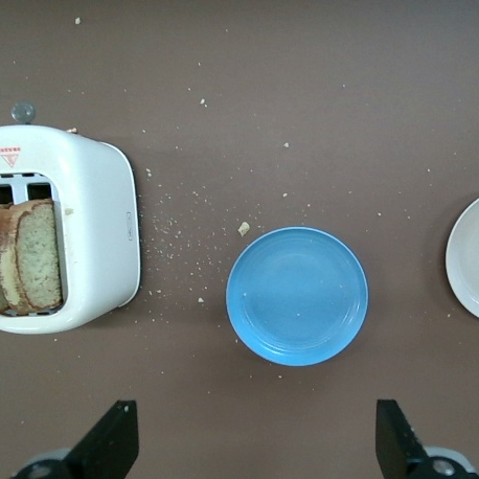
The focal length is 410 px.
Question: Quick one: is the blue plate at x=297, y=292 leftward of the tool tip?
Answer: no

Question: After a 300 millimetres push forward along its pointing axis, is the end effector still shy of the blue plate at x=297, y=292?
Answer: yes

